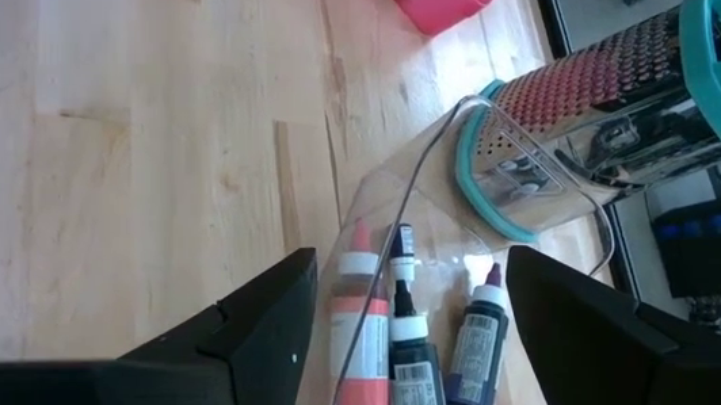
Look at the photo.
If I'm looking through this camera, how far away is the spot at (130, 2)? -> 280mm.
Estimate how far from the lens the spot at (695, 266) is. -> 2290mm.
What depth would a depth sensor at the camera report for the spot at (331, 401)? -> 257mm.
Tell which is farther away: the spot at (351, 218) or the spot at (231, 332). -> The spot at (351, 218).
